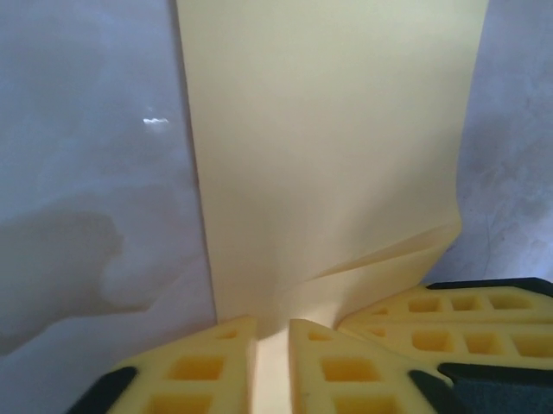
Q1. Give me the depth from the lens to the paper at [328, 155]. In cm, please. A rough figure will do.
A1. 9 centimetres

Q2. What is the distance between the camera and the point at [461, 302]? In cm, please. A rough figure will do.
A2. 10 centimetres

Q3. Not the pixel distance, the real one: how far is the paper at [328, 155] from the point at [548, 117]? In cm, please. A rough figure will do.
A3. 12 centimetres

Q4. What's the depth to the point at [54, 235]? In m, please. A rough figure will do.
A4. 0.06 metres

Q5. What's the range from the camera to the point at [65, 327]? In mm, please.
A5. 70 millimetres

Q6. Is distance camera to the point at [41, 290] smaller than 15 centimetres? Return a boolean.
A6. True

